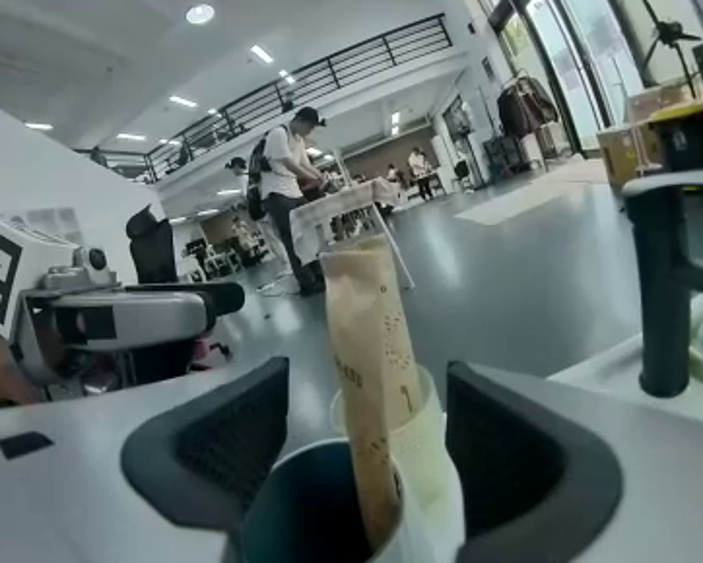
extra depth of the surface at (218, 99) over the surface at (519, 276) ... 5.33 metres
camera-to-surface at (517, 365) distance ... 0.92 metres
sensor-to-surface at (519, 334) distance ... 1.06 metres
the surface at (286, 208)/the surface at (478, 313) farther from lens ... the surface at (286, 208)
